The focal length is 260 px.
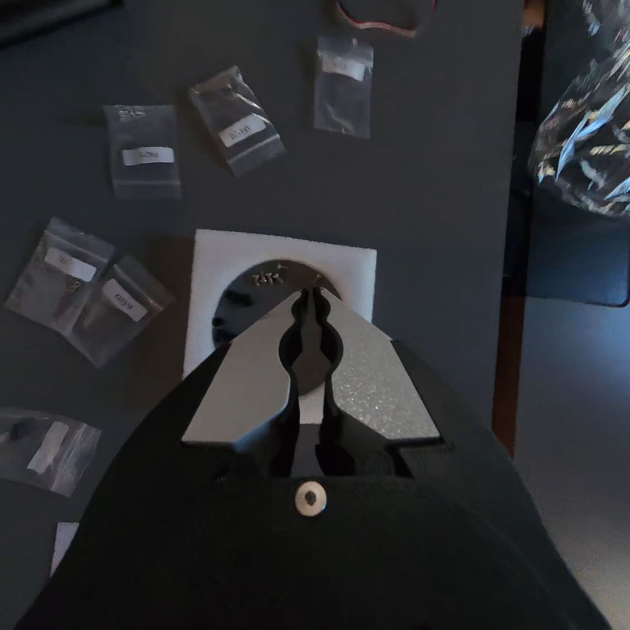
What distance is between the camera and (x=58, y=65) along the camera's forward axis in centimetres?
16.4

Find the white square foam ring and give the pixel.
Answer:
(218,252)

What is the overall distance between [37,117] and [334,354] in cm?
23.3

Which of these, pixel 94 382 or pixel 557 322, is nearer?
pixel 94 382

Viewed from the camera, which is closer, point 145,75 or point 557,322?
point 145,75

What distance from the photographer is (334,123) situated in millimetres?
187

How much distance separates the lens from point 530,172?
20.3 centimetres

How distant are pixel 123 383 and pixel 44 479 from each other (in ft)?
0.235

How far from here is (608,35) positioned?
0.683ft

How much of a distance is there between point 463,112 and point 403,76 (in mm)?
52

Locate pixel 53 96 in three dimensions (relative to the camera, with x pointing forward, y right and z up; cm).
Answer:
(16.4, -16.2, 13.5)

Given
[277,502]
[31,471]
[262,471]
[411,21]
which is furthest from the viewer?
[411,21]

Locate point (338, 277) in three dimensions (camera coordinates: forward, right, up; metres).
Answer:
(0.176, 0.015, 0.025)

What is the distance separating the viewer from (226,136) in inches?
6.94

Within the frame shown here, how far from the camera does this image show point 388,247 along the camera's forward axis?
0.628 ft

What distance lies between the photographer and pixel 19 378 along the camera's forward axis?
0.160 m

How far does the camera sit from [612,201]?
0.678 feet

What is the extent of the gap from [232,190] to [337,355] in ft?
0.474

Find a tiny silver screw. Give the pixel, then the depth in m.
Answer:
(317, 278), 0.181 m
